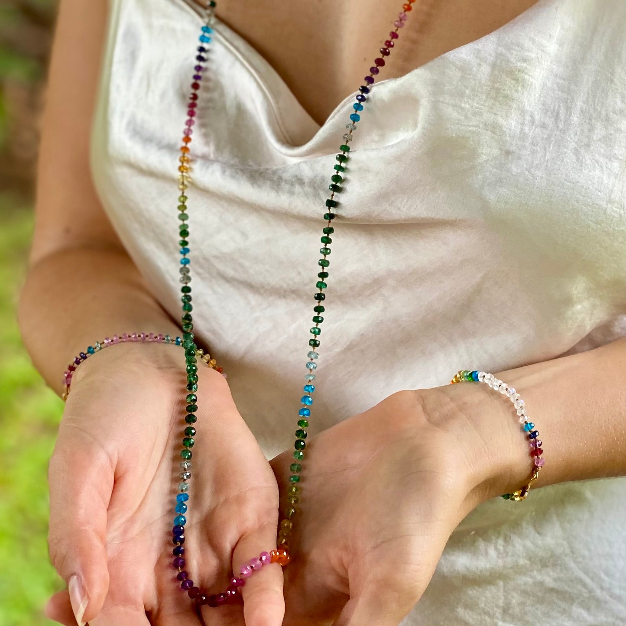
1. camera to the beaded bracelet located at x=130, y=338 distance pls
43.2 centimetres.
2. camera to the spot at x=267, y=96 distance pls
44.4 centimetres.
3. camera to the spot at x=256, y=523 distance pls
38.8 centimetres.
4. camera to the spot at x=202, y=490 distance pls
40.0 centimetres.
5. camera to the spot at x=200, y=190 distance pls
45.1 centimetres.
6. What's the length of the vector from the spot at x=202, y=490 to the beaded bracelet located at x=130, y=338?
7.3 centimetres.
